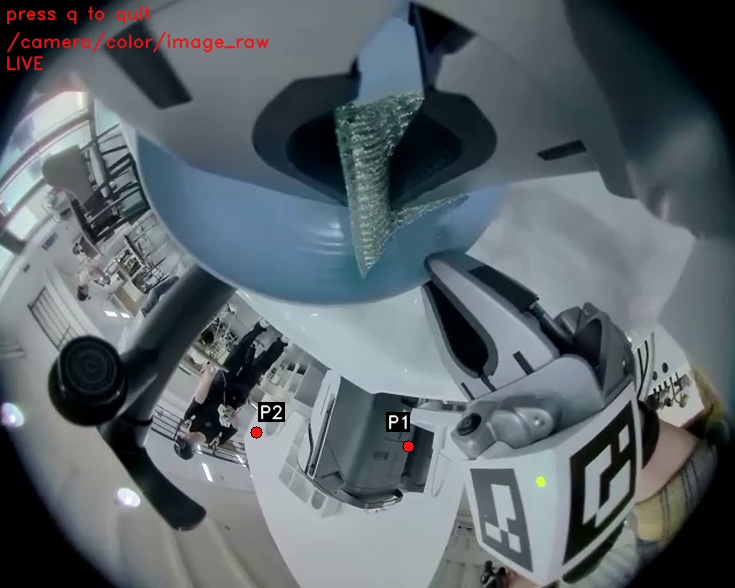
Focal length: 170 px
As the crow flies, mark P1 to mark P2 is 327 cm.
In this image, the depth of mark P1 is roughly 91 cm.
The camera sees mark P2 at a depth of 238 cm.
